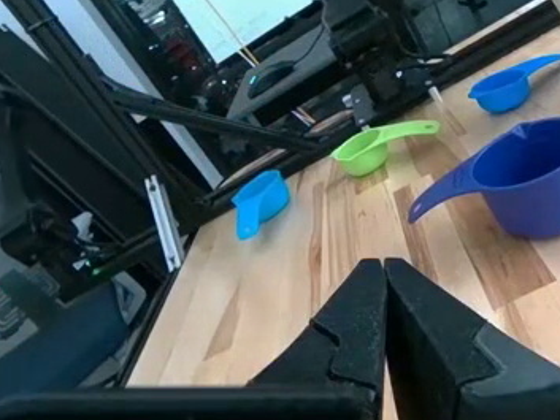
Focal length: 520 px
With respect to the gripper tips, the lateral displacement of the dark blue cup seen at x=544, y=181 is 4.8in to the right.
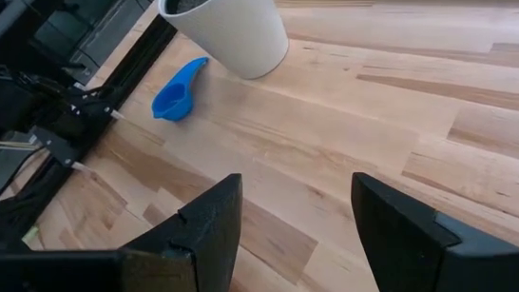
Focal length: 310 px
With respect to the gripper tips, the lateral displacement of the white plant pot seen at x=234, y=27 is 2.1in to the left.
